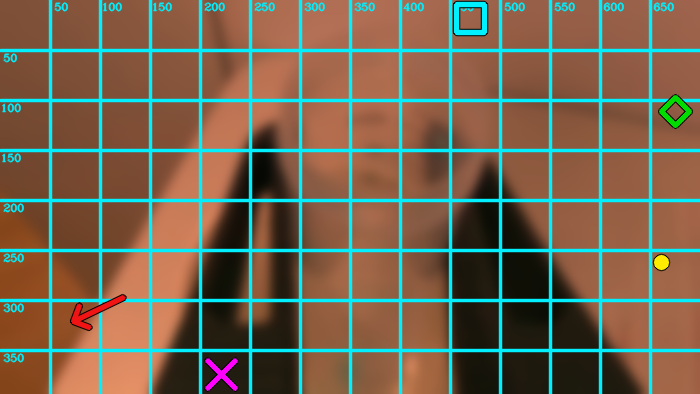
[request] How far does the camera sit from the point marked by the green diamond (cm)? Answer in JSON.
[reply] {"answer_cm": 29.6}
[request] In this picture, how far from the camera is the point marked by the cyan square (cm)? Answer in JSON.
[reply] {"answer_cm": 28.5}
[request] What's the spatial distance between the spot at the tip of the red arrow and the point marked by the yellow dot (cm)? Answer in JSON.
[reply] {"answer_cm": 102.1}
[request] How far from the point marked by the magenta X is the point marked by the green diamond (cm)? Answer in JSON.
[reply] {"answer_cm": 28.9}
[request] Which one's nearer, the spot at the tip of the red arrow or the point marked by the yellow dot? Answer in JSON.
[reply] {"answer": "point marked by the yellow dot"}
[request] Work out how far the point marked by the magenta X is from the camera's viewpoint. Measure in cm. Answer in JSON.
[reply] {"answer_cm": 7.4}
